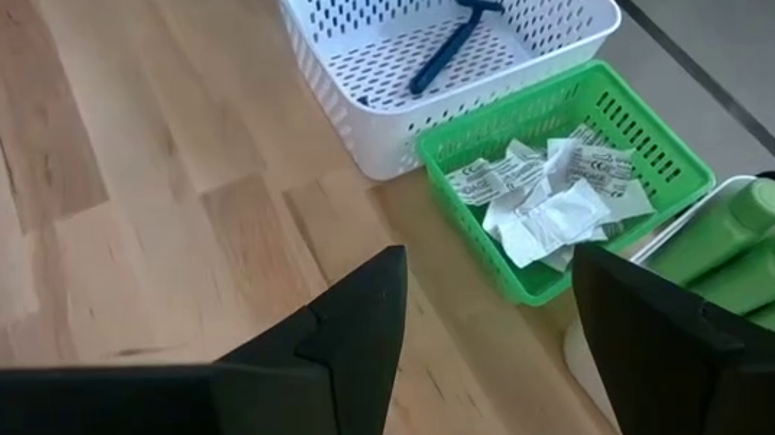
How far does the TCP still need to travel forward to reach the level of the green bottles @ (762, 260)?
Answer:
4.3 in forward.
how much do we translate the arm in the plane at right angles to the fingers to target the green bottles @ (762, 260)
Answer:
Move 5.8 in to the right and 2.6 in down.
